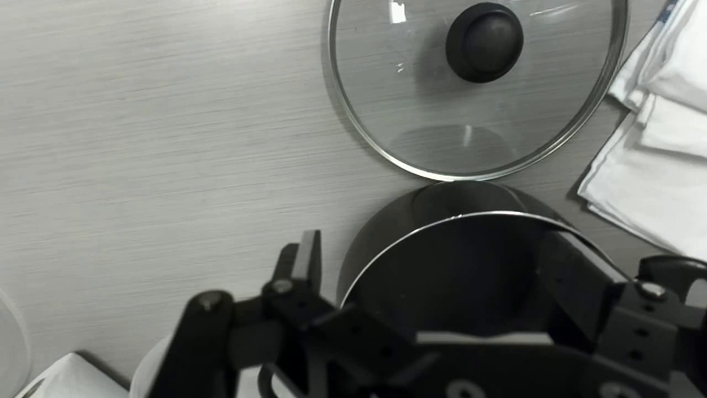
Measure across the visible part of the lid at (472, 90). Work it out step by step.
Physical size ≈ 24.0 cm
Edge pixels: (336, 90), (606, 90)
Apparent size = 606 - 336 = 270 px
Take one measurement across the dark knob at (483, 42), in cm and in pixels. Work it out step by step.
Physical size ≈ 5.6 cm
Edge pixels: (446, 42), (523, 42)
Apparent size = 523 - 446 = 77 px
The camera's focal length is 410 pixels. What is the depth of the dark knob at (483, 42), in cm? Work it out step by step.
Depth = focal length * physical size / apparent size = 410 * 5.6 / 77 = 29.8 cm
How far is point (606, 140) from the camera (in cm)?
38.0
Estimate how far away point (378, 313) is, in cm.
42.5
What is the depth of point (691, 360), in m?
0.12
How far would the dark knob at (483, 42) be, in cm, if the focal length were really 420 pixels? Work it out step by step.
Depth = focal length * physical size / apparent size = 420 * 5.6 / 77 = 30.5 cm
